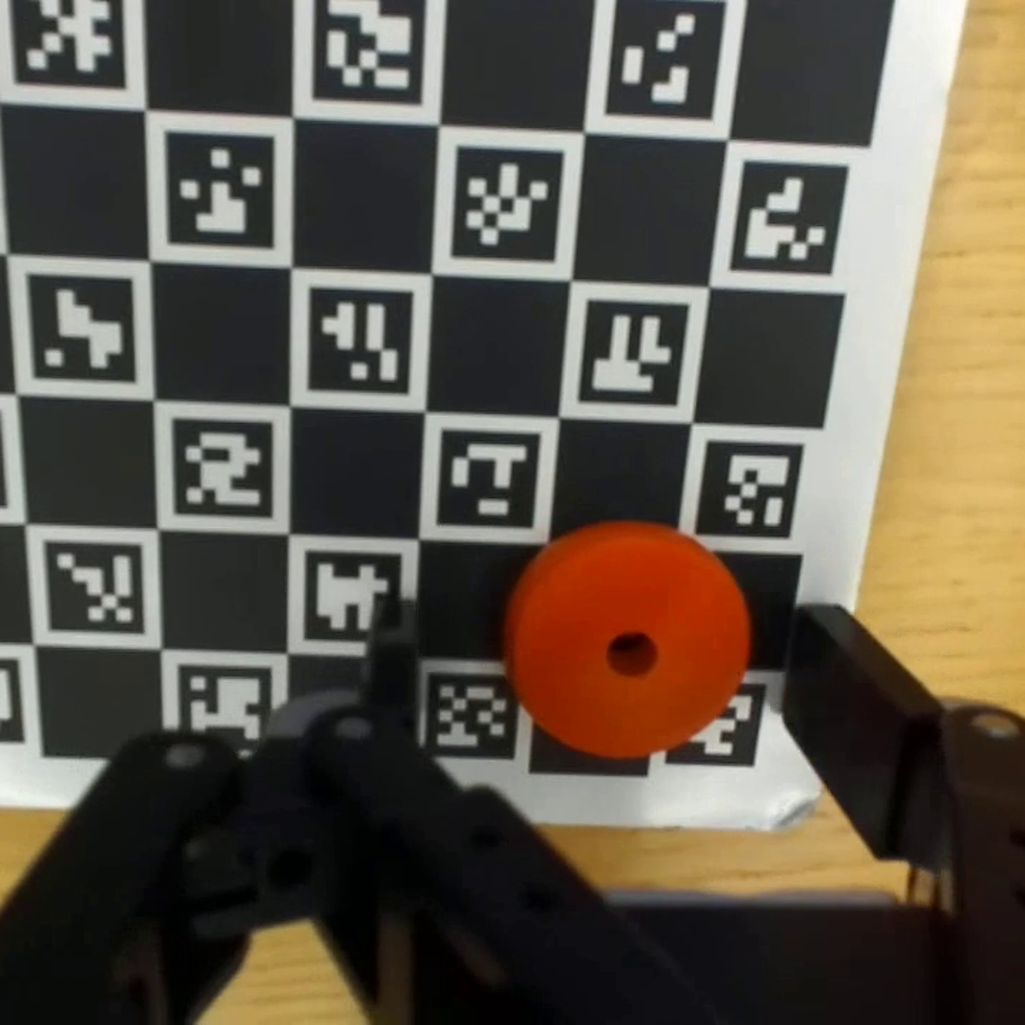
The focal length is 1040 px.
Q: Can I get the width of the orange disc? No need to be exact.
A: Best guess: 37 mm.
